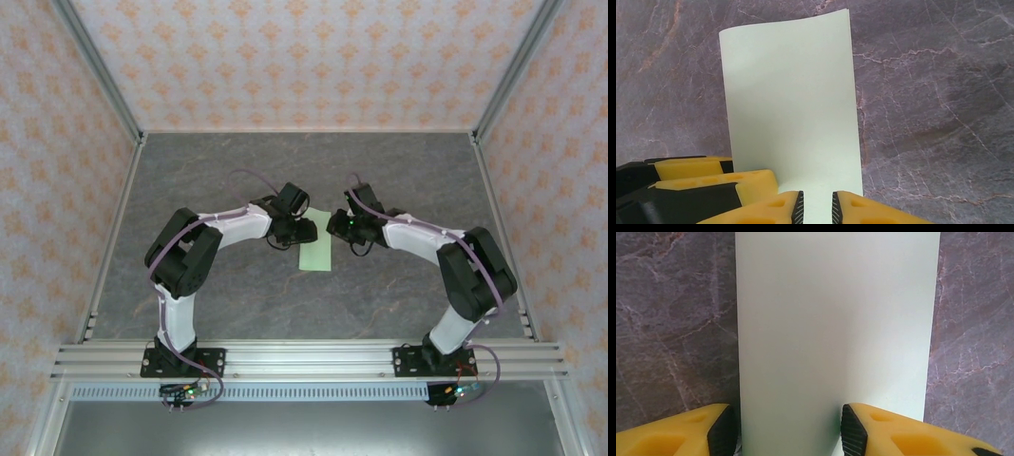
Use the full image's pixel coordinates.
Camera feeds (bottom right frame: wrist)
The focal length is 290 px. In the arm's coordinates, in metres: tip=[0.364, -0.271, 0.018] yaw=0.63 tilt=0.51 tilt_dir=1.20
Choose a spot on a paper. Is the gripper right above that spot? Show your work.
Paper: pixel (838, 279)
Going straight down, the gripper lands at: (787, 416)
Gap right in the image ≈ 0.020 m
Gap up in the image ≈ 0.044 m
Image right, in the arm's axes = (cos(yaw), sin(yaw)) = (cos(0.63), sin(0.63)) = (0.808, 0.589)
Image up, in the arm's axes = (-sin(yaw), cos(yaw)) = (-0.589, 0.808)
Move = gap right × image right + gap up × image up = 0.020 × (0.808, 0.589) + 0.044 × (-0.589, 0.808) = (-0.010, 0.047) m
Goal = tip + move = (0.364, -0.271) + (-0.010, 0.047) = (0.354, -0.224) m
Length of the move = √((-0.010)² + 0.047²) = 0.048 m
Lined up (within 0.02 m)? 0.048 ≥ 0.02, so no
